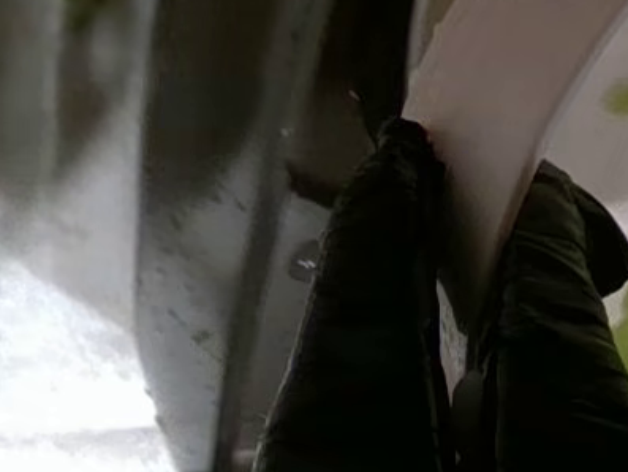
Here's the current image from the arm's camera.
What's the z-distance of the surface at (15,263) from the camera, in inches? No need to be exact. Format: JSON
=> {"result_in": 15}
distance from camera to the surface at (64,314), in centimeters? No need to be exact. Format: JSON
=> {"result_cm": 40}
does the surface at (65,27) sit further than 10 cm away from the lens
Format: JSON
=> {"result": true}
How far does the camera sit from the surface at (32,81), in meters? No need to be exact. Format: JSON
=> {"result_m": 0.35}
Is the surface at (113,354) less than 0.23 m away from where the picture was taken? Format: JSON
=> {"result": false}
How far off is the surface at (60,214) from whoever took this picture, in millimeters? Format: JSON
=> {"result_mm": 380}
